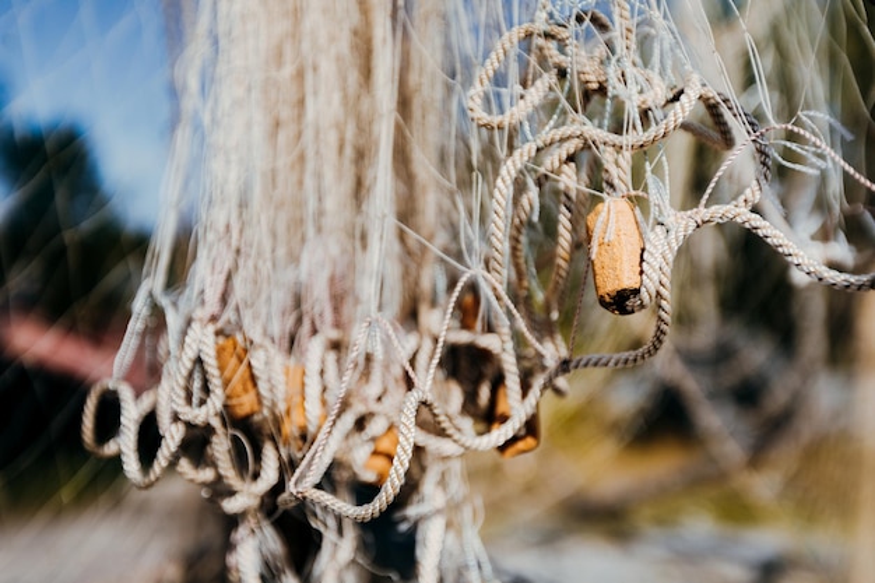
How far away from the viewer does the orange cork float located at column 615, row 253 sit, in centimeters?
99.2
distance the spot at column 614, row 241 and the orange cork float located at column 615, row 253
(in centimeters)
1.0
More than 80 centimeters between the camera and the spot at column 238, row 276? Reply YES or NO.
YES
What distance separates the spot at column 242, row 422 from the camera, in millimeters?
1296
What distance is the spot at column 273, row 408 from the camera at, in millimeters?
1260
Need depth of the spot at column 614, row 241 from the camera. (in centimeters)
99.5
